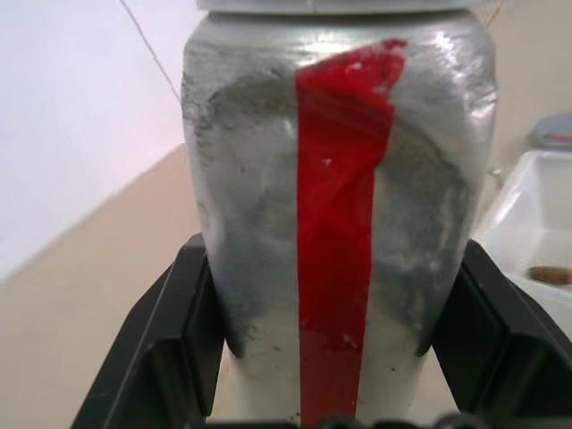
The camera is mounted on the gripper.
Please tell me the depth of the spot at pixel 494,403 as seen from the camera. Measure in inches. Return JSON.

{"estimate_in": 2.6}

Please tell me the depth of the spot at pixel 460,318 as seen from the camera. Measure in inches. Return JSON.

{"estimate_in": 2.7}

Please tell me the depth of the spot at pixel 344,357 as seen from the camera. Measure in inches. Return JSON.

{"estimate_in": 2.8}

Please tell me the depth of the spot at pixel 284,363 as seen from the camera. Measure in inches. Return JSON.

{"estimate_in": 2.9}

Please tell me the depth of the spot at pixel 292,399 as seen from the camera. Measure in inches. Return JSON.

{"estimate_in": 3.1}

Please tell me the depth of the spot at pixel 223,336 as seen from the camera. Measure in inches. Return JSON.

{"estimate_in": 3.2}

